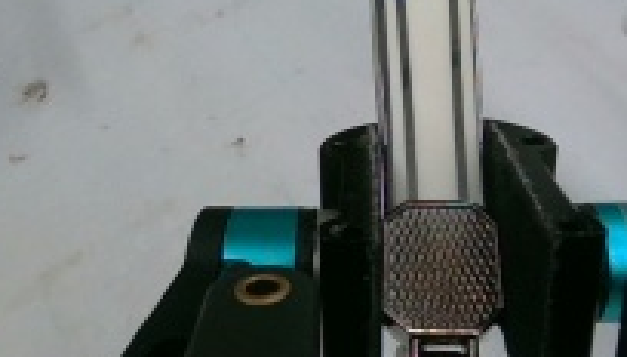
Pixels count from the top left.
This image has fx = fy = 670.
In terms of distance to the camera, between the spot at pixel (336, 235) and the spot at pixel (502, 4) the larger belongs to the spot at pixel (502, 4).
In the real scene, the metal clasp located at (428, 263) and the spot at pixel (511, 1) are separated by 0.330 m, point to point.
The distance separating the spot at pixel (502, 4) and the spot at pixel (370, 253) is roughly 0.341 m.
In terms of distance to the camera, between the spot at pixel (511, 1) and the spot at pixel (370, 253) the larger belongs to the spot at pixel (511, 1).
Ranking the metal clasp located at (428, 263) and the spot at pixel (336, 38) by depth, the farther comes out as the spot at pixel (336, 38).
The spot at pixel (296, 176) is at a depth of 0.343 m.
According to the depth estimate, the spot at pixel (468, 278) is 0.092 m from the camera.
